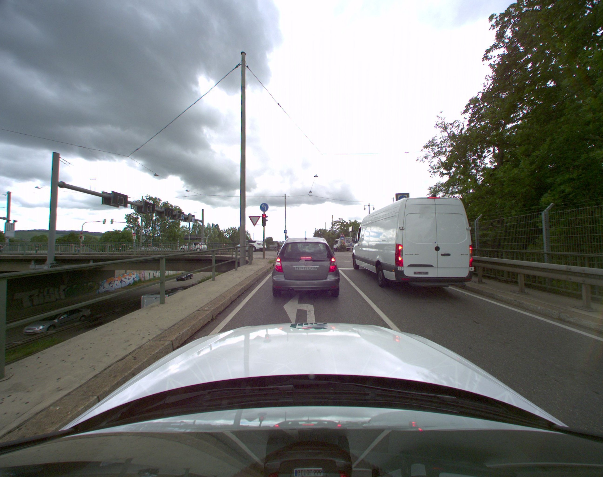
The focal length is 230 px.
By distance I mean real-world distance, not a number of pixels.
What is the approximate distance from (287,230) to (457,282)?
39.2m

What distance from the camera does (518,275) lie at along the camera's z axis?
5687 millimetres

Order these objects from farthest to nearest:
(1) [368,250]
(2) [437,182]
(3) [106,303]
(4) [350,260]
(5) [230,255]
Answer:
(3) [106,303] > (2) [437,182] > (5) [230,255] > (4) [350,260] > (1) [368,250]

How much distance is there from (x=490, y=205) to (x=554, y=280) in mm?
6470

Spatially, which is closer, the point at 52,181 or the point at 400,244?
the point at 400,244

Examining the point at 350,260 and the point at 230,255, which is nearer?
the point at 350,260

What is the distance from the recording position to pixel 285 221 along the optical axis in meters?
47.0

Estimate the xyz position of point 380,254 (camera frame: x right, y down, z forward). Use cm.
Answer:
(234, 54, 712)

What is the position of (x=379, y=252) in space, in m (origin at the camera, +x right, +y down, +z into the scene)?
(2.36, 0.48, 7.25)

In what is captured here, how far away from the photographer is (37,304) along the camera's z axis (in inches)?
1116

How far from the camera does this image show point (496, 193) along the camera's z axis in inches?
407

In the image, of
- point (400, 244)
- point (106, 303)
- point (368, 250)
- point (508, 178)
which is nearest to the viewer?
point (400, 244)

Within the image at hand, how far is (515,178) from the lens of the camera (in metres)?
9.53

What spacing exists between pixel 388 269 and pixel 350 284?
1.53m

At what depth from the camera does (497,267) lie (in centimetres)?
623

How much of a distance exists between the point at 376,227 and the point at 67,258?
22825 millimetres

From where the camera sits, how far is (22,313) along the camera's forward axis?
26.3 m

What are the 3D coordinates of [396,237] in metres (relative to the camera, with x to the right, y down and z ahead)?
(2.38, 0.02, 5.92)

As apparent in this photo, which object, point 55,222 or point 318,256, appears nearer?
point 318,256

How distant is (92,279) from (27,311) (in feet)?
30.4

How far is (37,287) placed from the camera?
28.3 meters

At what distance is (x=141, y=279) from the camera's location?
47.4m

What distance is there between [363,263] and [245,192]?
23.7ft
